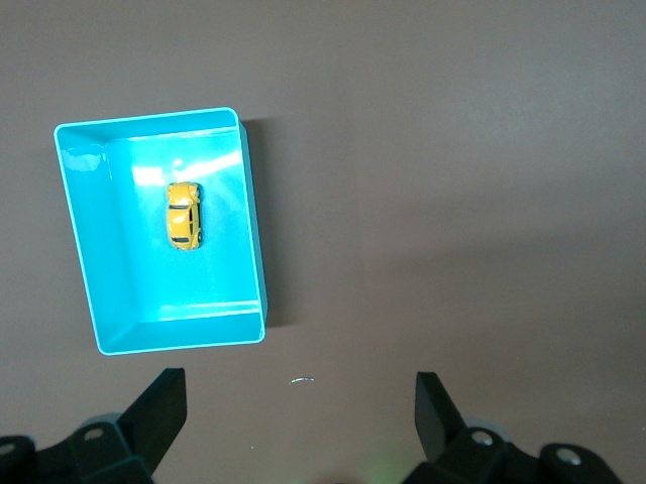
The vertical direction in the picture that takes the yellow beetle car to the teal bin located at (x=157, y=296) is down.
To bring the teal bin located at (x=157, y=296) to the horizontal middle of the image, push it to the right.
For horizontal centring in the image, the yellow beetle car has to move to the right.
